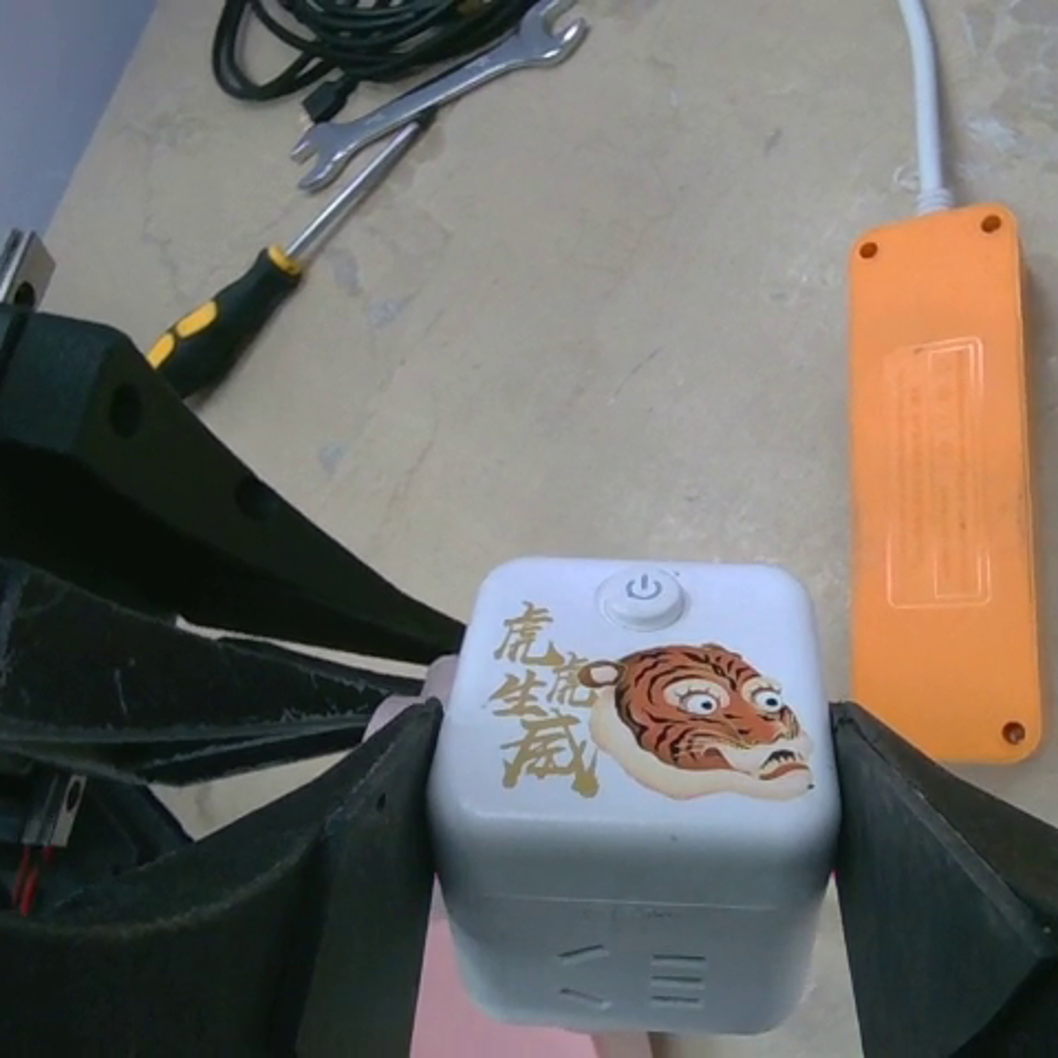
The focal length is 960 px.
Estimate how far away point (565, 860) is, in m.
0.123
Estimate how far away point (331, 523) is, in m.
0.422
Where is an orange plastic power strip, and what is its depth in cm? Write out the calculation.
Position in the image: (946, 629)
Endpoints: (853, 488), (1030, 482)
Size in the image = sqrt((1030 - 853)^2 + (488 - 482)^2) = 177 px
Real size ≈ 4.8 cm
Depth = focal length * real size / size in the image = 960 * 4.8 / 177 = 26.0 cm
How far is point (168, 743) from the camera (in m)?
0.177
